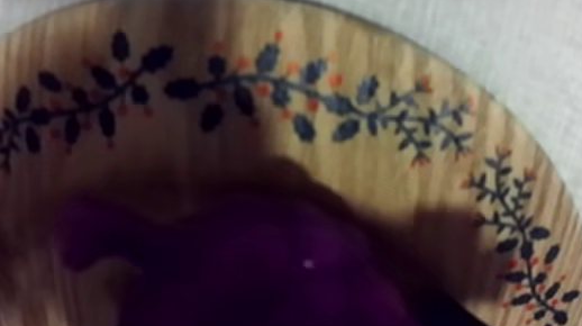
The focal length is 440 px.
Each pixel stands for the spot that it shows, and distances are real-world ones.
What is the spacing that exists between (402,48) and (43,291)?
14.2 cm

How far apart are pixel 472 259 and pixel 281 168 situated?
0.222ft

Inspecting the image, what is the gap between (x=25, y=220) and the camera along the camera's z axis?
12.3 centimetres

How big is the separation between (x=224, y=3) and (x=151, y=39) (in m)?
0.021

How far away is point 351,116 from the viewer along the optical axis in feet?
0.373

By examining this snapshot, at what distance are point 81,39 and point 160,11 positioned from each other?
0.024 metres

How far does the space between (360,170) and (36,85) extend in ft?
0.314

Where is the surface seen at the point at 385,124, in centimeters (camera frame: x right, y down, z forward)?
(2.5, -1.0, 11.4)

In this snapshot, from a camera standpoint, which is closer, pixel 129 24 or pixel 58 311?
pixel 129 24

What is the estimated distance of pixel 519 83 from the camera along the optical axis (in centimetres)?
12.1

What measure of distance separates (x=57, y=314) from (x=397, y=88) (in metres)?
0.138

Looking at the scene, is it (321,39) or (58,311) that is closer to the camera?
(321,39)

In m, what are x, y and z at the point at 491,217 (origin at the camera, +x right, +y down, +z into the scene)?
(0.062, 0.016, 0.123)

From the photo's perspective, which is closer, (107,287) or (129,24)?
(129,24)

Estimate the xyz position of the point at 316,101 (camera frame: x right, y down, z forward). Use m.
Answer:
(0.007, -0.016, 0.112)

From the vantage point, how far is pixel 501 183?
12.0 centimetres

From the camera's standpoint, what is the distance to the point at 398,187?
0.394 feet

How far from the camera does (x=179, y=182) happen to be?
0.119 m

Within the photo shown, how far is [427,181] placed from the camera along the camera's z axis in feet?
0.392

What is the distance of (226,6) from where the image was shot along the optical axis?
0.340ft

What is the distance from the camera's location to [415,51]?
10.8 cm
